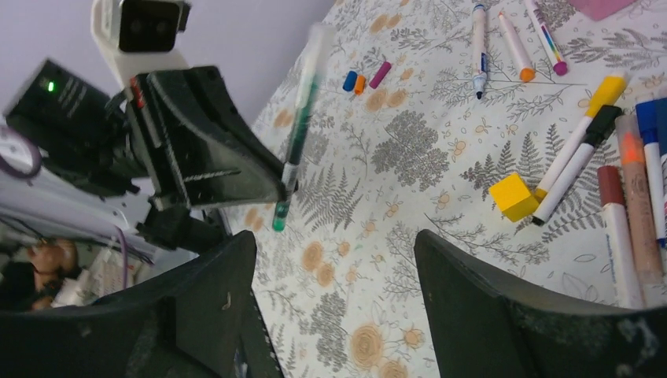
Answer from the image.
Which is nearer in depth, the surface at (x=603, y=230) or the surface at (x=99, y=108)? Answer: Comparing the surface at (x=603, y=230) with the surface at (x=99, y=108), the nearer to the camera is the surface at (x=603, y=230).
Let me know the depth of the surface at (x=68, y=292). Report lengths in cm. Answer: The distance between the lens and the surface at (x=68, y=292) is 132.4 centimeters.
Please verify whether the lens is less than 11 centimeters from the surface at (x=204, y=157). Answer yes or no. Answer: No.
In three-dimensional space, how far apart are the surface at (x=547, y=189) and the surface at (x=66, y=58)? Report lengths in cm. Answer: Taking depth into account, the surface at (x=547, y=189) and the surface at (x=66, y=58) are 87.9 centimeters apart.
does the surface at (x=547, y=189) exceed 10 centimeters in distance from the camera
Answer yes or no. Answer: Yes.
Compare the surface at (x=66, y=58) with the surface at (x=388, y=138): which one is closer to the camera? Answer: Checking the surface at (x=66, y=58) against the surface at (x=388, y=138), the one with less depth is the surface at (x=388, y=138).
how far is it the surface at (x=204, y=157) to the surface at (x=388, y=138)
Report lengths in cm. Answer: Measured in 3D, the distance from the surface at (x=204, y=157) to the surface at (x=388, y=138) is 25.5 centimeters.
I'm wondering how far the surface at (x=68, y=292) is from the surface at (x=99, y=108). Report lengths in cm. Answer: The real-world distance between the surface at (x=99, y=108) and the surface at (x=68, y=292) is approximately 144.1 centimeters.
